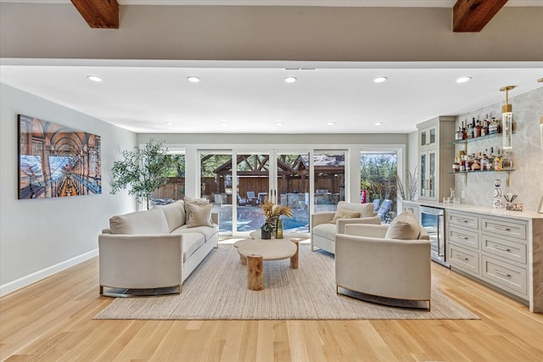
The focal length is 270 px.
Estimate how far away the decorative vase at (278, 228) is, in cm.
411.7
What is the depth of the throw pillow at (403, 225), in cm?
274.6
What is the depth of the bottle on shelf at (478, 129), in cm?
393.8
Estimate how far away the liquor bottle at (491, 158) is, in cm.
377.0
